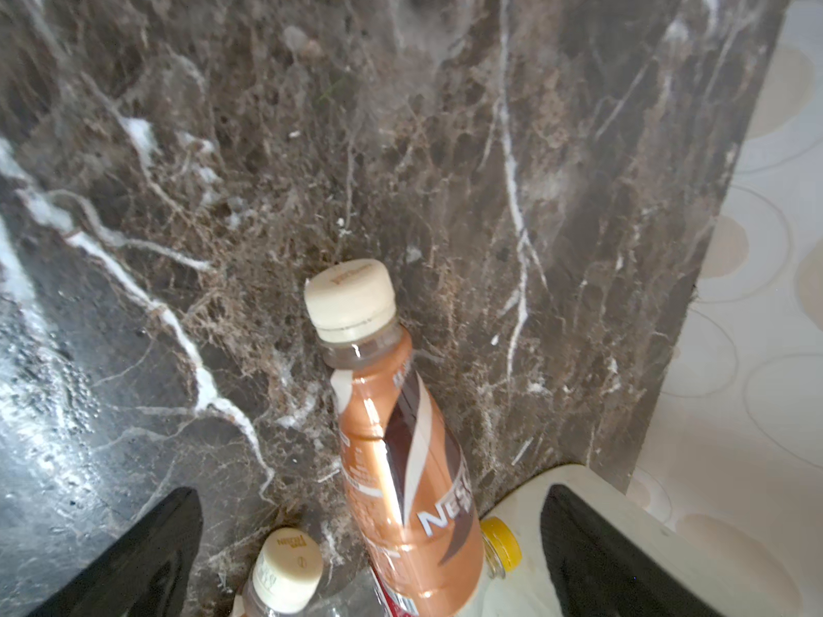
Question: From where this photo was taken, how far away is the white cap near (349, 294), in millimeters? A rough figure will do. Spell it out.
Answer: One hundred sixteen millimetres.

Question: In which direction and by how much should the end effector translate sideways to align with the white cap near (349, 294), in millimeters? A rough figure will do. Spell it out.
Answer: Five millimetres left.

